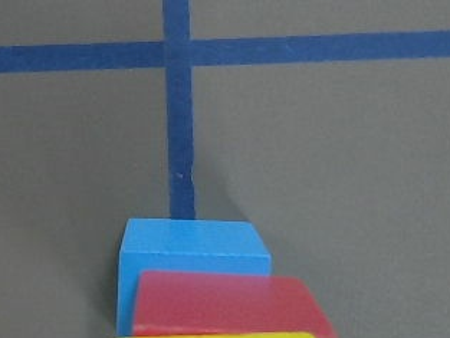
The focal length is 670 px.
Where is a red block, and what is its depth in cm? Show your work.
Location: (176, 302)
Edges: (136, 294), (331, 326)
Size in pixels = sqrt((331 - 136)^2 + (326 - 294)^2) = 198 px
Real size ≈ 5.7 cm
Distance from the camera = focal length * real size / size in pixels = 670 * 5.7 / 198 = 19.3 cm
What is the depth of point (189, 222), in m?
0.256
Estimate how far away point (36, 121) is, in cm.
25.9
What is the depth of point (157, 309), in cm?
19.3
